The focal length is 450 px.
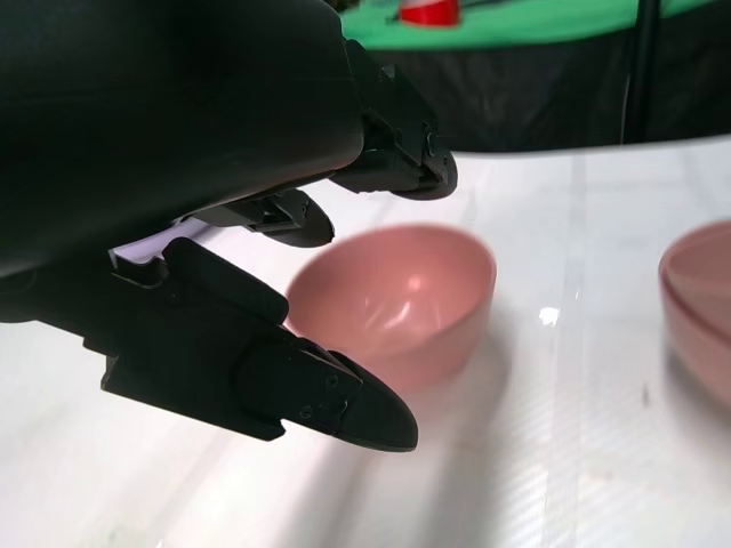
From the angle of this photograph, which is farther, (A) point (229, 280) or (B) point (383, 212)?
(B) point (383, 212)

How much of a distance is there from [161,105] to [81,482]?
0.912ft

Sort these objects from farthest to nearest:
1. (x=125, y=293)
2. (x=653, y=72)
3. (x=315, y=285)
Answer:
(x=653, y=72) > (x=315, y=285) > (x=125, y=293)

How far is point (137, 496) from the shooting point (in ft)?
0.780

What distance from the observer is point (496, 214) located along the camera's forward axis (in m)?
0.409

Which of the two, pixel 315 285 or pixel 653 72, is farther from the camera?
pixel 653 72

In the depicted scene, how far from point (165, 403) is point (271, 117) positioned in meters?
0.057

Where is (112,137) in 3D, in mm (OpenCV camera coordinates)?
(-33, -18, 58)

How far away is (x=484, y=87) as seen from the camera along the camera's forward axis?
0.695m

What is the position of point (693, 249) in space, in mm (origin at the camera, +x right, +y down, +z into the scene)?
(145, -11, 202)

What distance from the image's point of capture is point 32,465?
0.914 feet

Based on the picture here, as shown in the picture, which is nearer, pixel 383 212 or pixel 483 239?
pixel 483 239

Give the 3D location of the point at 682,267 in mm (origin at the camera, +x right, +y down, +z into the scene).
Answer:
(138, -3, 199)

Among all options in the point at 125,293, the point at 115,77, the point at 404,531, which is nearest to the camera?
the point at 115,77

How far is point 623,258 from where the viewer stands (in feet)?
1.037

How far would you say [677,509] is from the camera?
0.177 metres

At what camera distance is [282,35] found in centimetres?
7.7

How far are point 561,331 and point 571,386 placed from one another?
0.043 m

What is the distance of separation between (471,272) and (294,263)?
18.9cm

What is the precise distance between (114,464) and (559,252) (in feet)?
1.069

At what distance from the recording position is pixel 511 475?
8.01 inches

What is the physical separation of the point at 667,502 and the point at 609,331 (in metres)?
0.104

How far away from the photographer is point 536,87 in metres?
0.683
